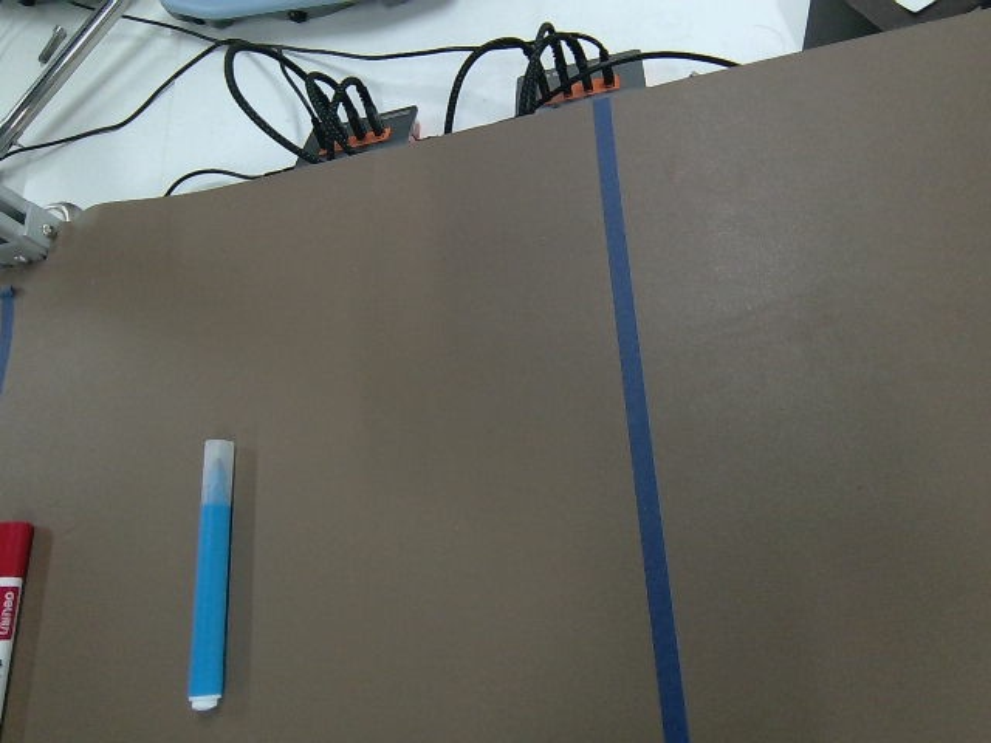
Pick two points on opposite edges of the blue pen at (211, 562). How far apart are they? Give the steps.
Physical size ≈ 13.3 cm
Opposite edges: (205, 710), (217, 440)
Size in pixels = √((217 - 205)² + (710 - 440)²) = 270 px
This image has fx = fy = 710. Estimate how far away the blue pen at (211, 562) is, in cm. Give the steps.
Depth = focal length · physical size / size in pixels = 710 · 13.3 / 270 = 35.0 cm
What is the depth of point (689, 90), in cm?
39.6
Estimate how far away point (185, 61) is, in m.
0.676
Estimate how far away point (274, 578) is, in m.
0.365
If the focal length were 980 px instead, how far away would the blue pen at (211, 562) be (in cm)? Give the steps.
Depth = focal length · physical size / size in pixels = 980 · 13.3 / 270 = 48.3 cm
